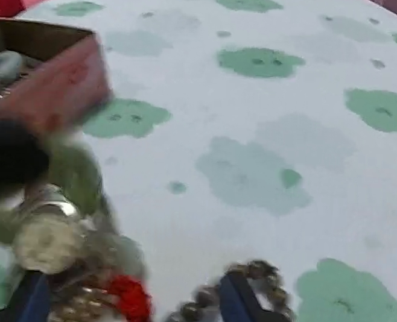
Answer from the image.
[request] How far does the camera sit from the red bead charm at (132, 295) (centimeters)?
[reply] 12.6 cm
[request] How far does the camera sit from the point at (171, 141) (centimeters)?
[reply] 21.3 cm
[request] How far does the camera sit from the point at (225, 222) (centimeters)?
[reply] 16.9 cm
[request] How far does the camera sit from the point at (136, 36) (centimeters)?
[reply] 31.8 cm
